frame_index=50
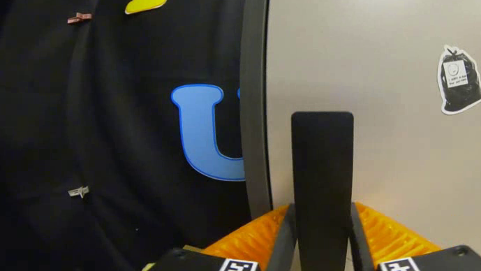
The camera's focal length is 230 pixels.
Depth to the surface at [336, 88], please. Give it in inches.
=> 5.1 inches
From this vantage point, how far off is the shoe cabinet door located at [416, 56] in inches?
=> 4.2 inches
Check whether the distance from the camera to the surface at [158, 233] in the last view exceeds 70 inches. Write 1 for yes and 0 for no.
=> 0
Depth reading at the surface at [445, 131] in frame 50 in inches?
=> 4.4 inches
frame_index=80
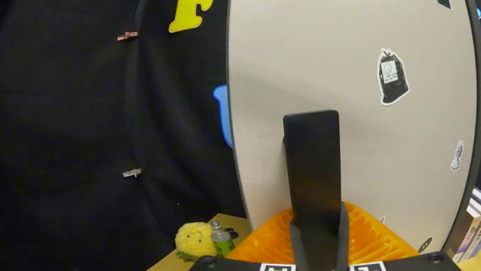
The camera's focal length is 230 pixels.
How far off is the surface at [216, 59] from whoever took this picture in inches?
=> 32.4 inches
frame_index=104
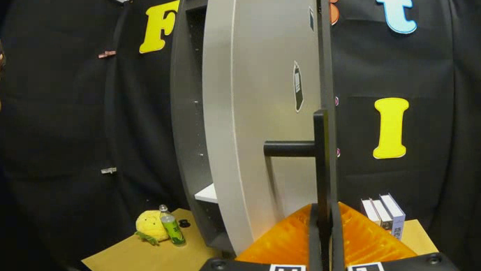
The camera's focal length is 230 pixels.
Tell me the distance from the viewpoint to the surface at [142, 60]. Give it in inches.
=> 41.1 inches
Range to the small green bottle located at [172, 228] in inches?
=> 29.3 inches
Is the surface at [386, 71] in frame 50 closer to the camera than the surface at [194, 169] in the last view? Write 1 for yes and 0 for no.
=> 1
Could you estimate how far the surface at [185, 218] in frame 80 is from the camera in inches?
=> 41.5 inches
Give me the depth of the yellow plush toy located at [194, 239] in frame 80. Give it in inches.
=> 25.8 inches
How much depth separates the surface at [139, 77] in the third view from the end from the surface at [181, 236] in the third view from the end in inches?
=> 4.0 inches
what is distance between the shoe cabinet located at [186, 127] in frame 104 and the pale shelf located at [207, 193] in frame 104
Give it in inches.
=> 8.0 inches
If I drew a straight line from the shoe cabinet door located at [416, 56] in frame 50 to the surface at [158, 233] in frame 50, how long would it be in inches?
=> 38.2 inches
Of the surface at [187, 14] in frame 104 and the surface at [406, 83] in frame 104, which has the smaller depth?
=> The surface at [187, 14] in frame 104
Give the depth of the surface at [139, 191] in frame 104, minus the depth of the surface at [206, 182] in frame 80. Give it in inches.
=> 8.3 inches
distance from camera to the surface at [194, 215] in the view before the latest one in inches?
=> 41.3 inches
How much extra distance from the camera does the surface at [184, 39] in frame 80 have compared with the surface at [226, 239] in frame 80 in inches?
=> 10.1 inches
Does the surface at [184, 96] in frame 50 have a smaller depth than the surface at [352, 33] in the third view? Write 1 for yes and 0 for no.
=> 1
